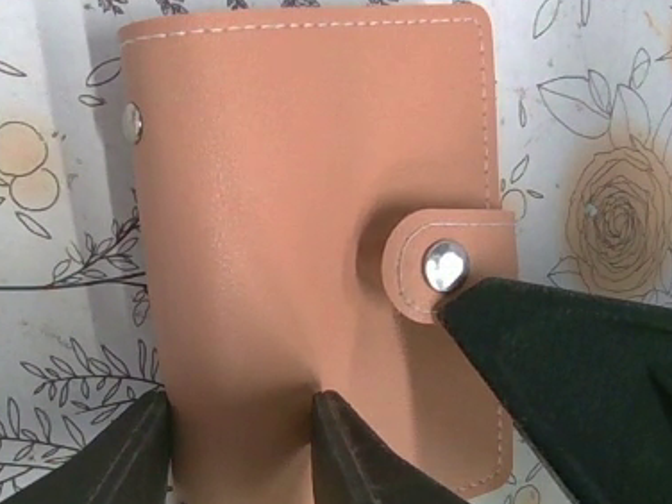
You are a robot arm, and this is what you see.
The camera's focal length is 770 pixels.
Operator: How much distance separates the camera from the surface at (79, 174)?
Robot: 0.138 meters
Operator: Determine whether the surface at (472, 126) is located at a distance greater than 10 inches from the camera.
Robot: no
